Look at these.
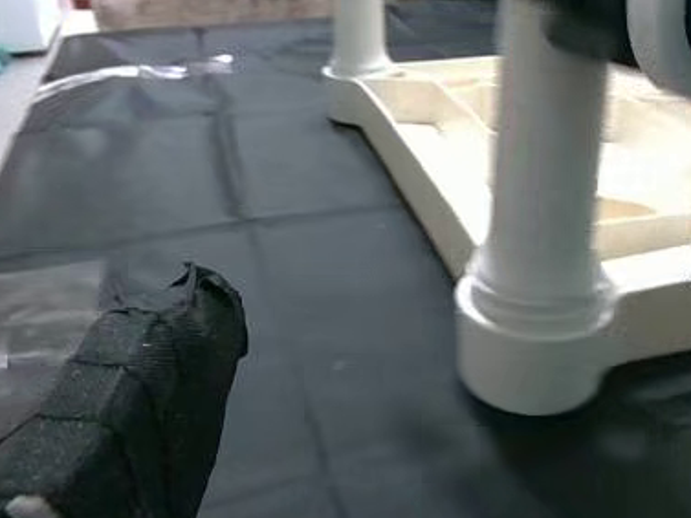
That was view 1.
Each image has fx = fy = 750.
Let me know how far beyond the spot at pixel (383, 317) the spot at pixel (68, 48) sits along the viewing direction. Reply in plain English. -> Along the optical axis, the spot at pixel (68, 48) is offset behind the spot at pixel (383, 317) by 48.2 centimeters.
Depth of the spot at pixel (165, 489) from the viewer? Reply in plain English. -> The distance from the camera to the spot at pixel (165, 489) is 8.0 centimeters.
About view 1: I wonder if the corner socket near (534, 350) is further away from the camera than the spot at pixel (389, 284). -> No.
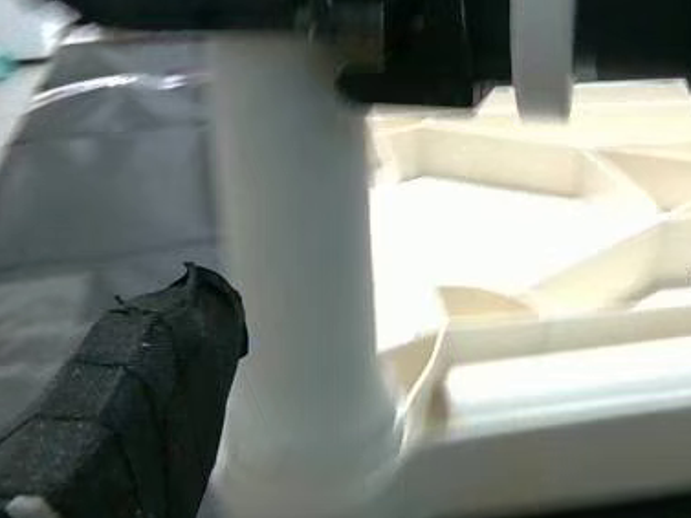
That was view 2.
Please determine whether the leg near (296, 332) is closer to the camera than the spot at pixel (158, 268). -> Yes.
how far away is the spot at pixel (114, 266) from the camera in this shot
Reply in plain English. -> The camera sees the spot at pixel (114, 266) at a depth of 38.1 centimeters.
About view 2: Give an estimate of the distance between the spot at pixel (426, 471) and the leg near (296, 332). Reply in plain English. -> distance from the spot at pixel (426, 471) to the leg near (296, 332) is roughly 6.0 centimeters
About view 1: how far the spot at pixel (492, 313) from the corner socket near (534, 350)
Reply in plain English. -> The actual distance between the spot at pixel (492, 313) and the corner socket near (534, 350) is close to 1.8 centimeters.
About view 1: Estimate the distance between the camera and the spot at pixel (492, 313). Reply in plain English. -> Measured from the camera, the spot at pixel (492, 313) is 24.3 centimeters away.
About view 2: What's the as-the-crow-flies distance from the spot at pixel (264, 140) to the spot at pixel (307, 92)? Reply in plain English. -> The estimated distance from the spot at pixel (307, 92) to the spot at pixel (264, 140) is 1.5 centimeters.
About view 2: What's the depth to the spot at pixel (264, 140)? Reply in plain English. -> The spot at pixel (264, 140) is at a depth of 15.6 centimeters.
